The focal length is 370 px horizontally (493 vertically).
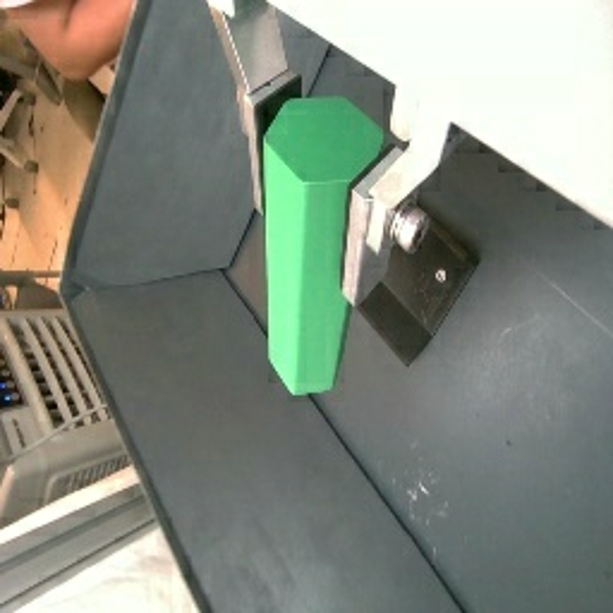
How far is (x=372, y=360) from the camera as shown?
0.449m

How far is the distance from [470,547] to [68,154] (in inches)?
103.60

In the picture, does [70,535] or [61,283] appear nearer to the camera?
[70,535]

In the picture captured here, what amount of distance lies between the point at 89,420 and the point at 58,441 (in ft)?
0.281

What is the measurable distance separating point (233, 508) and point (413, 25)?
43.2cm

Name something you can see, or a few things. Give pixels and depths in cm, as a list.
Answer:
- dark plate [432, 288]: 40.3 cm

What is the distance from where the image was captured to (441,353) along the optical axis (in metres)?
0.405

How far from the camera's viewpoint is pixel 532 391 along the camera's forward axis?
358 millimetres

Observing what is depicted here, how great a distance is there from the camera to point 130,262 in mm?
559

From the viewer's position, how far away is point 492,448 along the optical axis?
37.8 cm

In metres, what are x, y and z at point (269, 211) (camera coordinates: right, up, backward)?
(-0.011, 0.026, -0.137)

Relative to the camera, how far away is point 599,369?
33.0cm

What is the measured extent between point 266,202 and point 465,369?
1.068 feet

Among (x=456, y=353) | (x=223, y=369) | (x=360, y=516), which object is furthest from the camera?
(x=223, y=369)

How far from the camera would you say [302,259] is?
0.130 metres

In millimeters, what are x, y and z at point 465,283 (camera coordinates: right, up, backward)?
(173, 18, -387)

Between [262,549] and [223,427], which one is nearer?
[262,549]

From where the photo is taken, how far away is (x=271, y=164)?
12.4 centimetres
